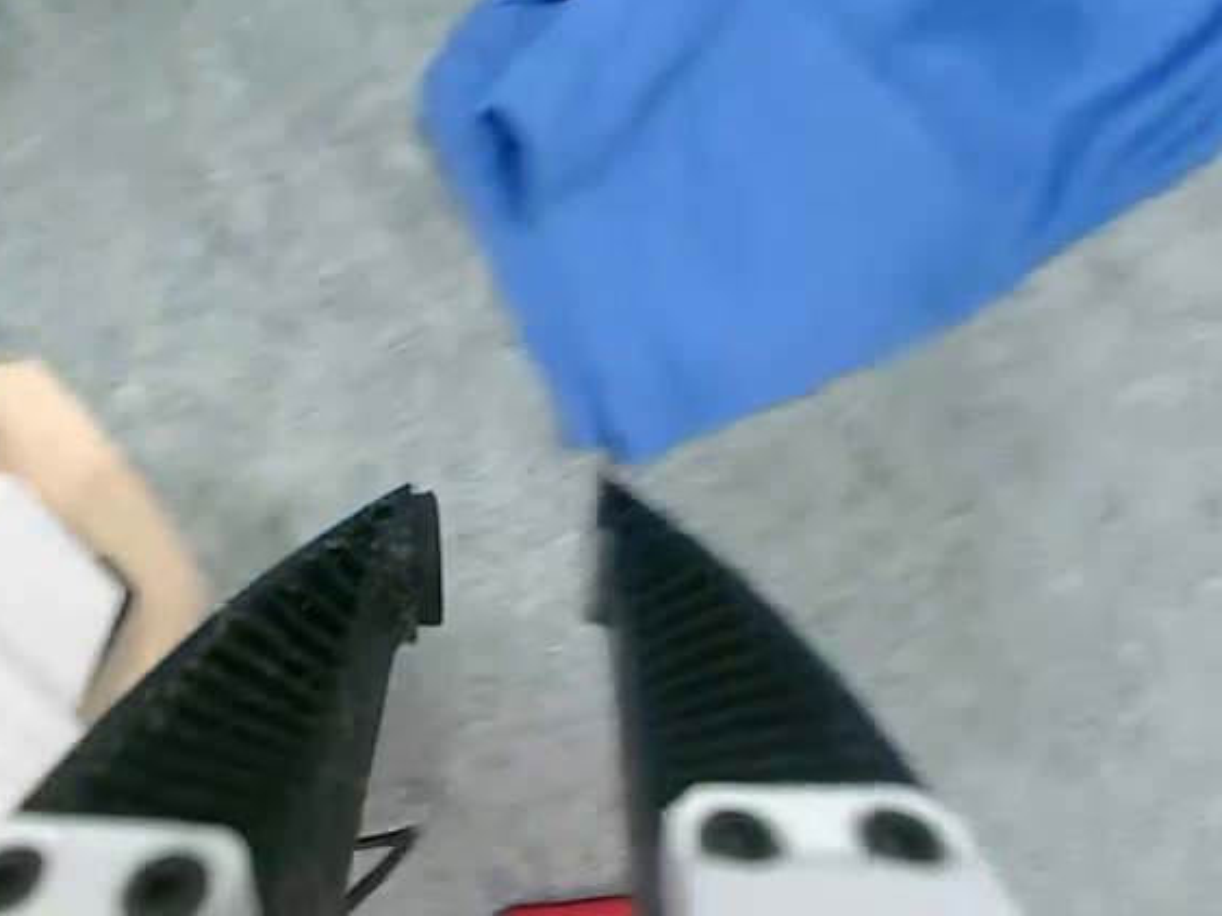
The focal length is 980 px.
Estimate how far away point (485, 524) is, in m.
0.258
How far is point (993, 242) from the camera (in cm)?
24.2
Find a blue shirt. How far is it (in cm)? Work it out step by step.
Position in the image: (810, 157)
Opposite edges: (448, 168), (1197, 168)
Apparent span = 1197 - 448 = 749 px
Actual span ~ 18.4 cm
Depth = focal length * actual span / apparent span = 980 * 18.4 / 749 = 24.1 cm
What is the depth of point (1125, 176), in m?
0.240
